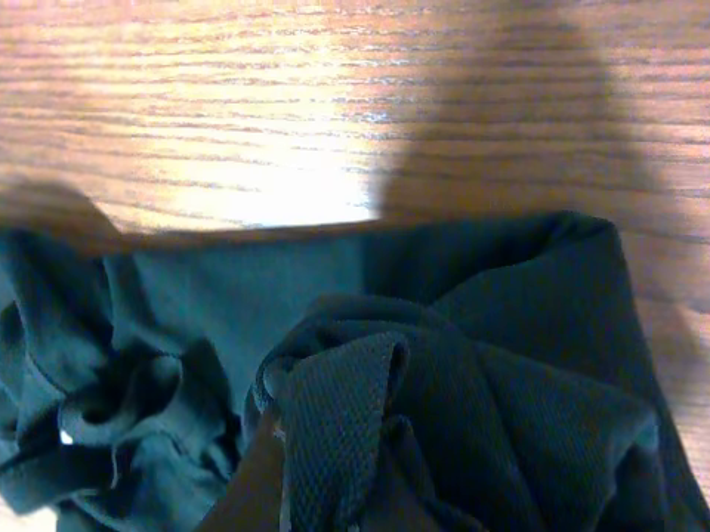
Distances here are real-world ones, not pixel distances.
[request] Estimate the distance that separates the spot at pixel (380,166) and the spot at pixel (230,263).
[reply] 81 mm
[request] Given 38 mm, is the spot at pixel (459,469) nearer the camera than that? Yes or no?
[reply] no
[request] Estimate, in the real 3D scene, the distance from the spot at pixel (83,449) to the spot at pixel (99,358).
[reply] 42 mm
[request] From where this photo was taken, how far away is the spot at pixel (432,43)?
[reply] 183 mm
